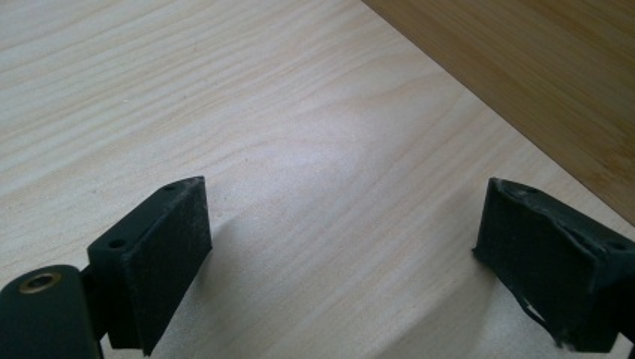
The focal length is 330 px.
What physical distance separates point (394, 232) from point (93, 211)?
0.324 feet

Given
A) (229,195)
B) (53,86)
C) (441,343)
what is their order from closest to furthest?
(441,343) → (229,195) → (53,86)

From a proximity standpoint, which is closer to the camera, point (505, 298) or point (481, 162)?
point (505, 298)

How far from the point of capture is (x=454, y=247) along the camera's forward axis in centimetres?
10.0

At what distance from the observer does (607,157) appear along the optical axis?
98 mm

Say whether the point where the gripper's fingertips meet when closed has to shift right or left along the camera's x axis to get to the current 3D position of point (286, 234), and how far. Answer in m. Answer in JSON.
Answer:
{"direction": "left", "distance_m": 0.019}

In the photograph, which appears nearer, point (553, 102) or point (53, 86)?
point (553, 102)

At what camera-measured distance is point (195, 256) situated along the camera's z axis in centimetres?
8.3

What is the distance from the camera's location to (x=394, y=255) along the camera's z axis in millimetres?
100

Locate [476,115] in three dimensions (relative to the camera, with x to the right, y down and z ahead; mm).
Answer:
(61, -24, 123)

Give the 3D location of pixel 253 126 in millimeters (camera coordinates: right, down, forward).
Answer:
(-24, -20, 122)

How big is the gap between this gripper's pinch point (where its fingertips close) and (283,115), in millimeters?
40

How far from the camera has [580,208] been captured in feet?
0.347

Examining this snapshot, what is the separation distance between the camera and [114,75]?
135 mm

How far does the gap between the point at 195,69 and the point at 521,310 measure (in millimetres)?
144

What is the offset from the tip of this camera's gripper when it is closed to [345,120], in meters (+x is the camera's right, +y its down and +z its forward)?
(0.001, -0.030, 0.009)

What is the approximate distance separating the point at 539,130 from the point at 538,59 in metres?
0.025

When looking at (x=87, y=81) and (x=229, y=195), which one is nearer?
(x=229, y=195)

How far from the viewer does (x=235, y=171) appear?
0.113 metres

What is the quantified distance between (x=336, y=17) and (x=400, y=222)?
0.102m

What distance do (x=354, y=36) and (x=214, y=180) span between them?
88 mm

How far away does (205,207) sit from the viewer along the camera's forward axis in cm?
9.0

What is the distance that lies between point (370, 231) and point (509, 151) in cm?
6.0

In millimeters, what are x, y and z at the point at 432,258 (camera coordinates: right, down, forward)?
(35, 24, 99)

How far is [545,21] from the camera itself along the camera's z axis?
0.303ft

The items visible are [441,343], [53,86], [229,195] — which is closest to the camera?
[441,343]

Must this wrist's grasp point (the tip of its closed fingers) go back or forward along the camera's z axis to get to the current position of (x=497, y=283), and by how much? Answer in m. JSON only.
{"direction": "back", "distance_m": 0.018}
